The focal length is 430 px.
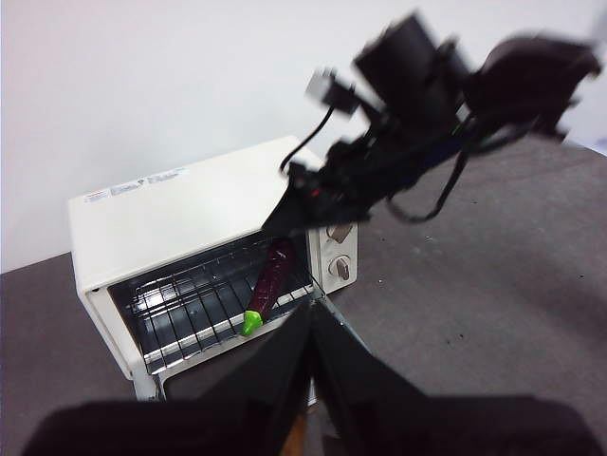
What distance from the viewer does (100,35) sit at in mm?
679

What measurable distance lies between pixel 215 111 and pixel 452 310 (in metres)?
0.559

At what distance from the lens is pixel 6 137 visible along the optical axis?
69.6 cm

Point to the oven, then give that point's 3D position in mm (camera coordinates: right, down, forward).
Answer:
(162,210), at (-197, -24, 572)

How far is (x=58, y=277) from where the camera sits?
2.586ft

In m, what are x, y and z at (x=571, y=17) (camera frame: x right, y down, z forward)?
(0.678, -0.549, 1.120)

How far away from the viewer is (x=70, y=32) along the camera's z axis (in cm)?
66.1

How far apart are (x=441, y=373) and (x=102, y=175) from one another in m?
0.669

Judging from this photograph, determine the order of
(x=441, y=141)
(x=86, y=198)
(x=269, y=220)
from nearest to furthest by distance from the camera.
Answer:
(x=441, y=141) → (x=269, y=220) → (x=86, y=198)

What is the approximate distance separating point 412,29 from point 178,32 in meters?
0.533

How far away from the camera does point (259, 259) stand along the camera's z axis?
0.723m

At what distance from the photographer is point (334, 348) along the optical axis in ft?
0.321

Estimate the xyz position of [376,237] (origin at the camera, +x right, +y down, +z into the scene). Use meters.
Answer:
(0.124, 0.016, 0.819)

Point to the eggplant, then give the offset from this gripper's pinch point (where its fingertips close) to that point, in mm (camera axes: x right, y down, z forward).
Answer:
(270,286), offset (-56, 50, 469)

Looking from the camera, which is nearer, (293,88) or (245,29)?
(245,29)

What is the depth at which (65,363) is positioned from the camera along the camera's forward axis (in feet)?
2.103

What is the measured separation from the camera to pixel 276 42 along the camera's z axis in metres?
0.808

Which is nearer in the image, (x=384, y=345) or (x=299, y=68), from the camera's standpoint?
(x=384, y=345)

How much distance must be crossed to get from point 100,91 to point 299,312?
0.739 metres
